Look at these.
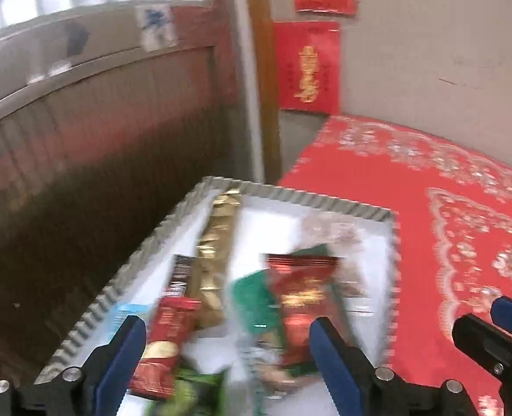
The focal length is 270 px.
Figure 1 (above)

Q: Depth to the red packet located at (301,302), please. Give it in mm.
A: ~164 millimeters.
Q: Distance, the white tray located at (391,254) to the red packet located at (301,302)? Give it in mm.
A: ~117 millimeters.
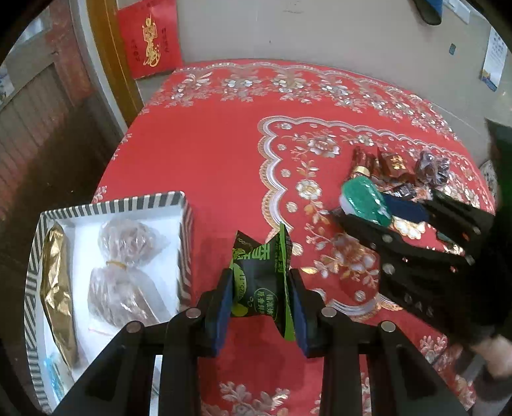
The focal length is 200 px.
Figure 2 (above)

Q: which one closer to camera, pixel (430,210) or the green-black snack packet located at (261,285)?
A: The green-black snack packet located at (261,285).
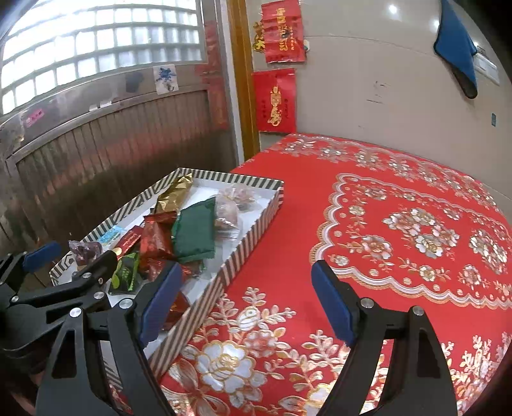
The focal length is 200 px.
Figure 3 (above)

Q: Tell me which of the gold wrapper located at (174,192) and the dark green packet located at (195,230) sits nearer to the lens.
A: The dark green packet.
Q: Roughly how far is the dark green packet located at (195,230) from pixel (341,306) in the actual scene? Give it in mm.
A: ~179 millimeters.
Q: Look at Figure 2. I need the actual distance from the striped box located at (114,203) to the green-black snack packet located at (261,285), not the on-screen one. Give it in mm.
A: ~157 millimeters.
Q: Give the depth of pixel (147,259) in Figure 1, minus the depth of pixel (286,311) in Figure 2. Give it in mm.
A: 141 millimeters.
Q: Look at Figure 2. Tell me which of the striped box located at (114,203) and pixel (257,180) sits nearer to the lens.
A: The striped box located at (114,203).
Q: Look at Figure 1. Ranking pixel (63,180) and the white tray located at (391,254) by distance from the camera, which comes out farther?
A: Pixel (63,180).
